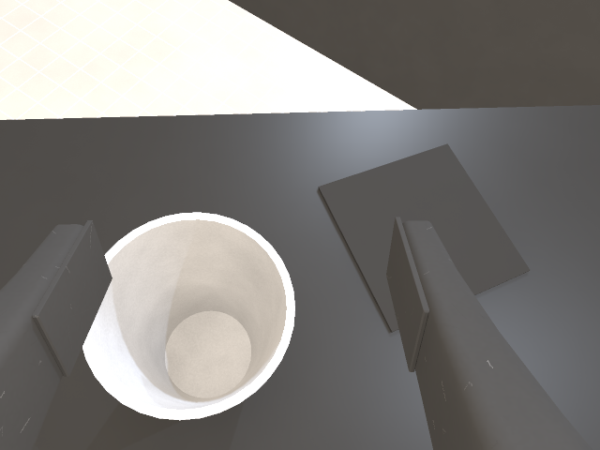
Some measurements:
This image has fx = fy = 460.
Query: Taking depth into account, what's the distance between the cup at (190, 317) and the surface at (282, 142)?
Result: 130 millimeters.
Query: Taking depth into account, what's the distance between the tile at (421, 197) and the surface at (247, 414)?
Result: 168 millimeters.
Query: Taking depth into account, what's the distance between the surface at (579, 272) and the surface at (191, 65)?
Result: 294 millimeters.
